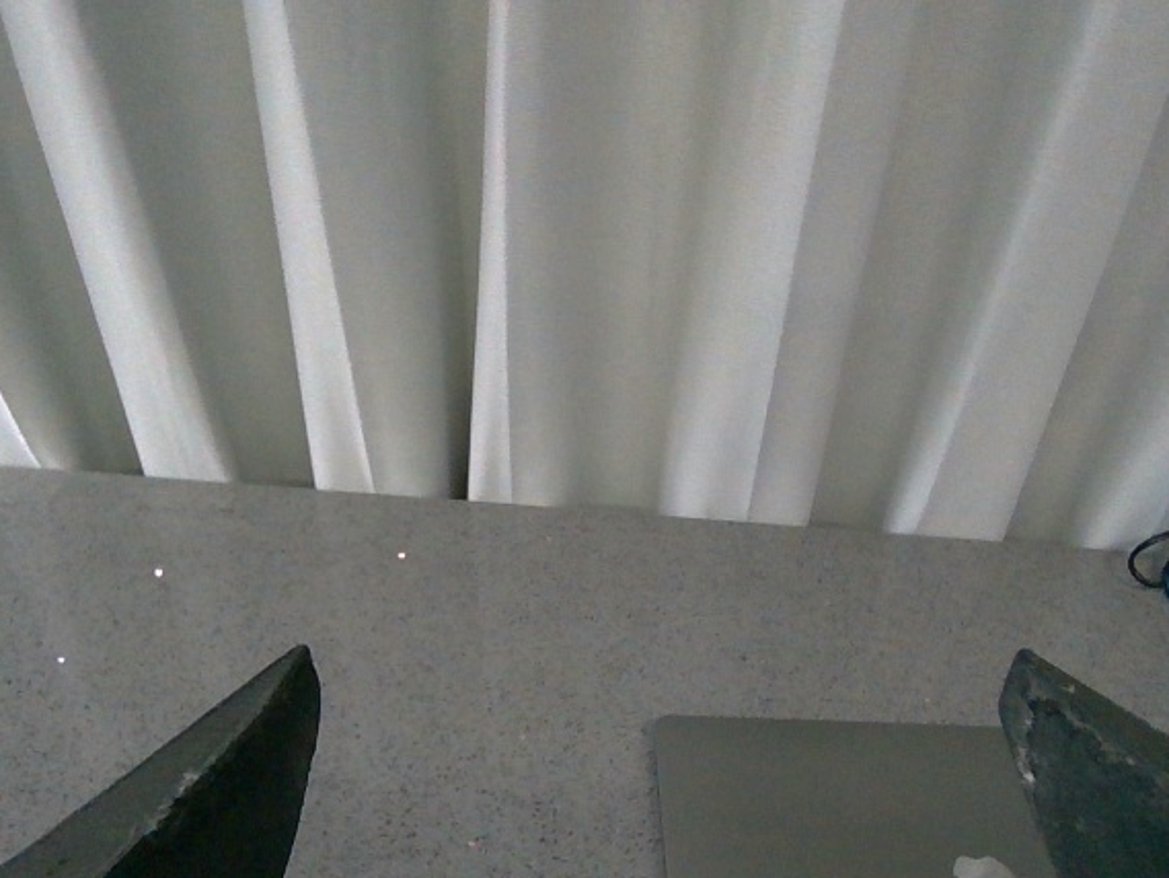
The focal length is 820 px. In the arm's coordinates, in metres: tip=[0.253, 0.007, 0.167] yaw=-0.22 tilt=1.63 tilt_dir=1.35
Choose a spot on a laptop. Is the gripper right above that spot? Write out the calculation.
Laptop: pixel (824, 844)
Spot straight below the gripper: below the picture
Error right in the picture ≈ 0.124 m
Error up in the picture ≈ 0.203 m
Picture right, in the arm's axes = (cos(yaw), sin(yaw)) = (cos(-0.22), sin(-0.22)) = (0.976, -0.218)
Picture up, in the arm's axes = (-sin(yaw), cos(yaw)) = (0.218, 0.976)
Move = error right × picture right + error up × picture up = 0.124 × (0.976, -0.218) + 0.203 × (0.218, 0.976) = (0.165, 0.171) m
Target = tip + move = (0.253, 0.007) + (0.165, 0.171) = (0.418, 0.178) m
Length of the move = √(0.165² + 0.171²) = 0.238 m
Lined up (within 0.02 m)? 0.238 ≥ 0.02, so no
